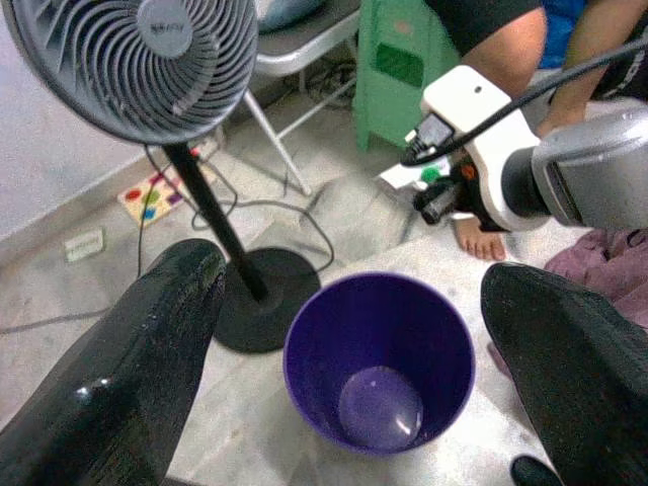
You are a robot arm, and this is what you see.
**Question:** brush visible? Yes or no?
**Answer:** no

**Question:** Where in the image can you see a bucket?
**Answer:** (379, 358)

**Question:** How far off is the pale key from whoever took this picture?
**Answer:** This image doesn't seem to have a pale key in it.

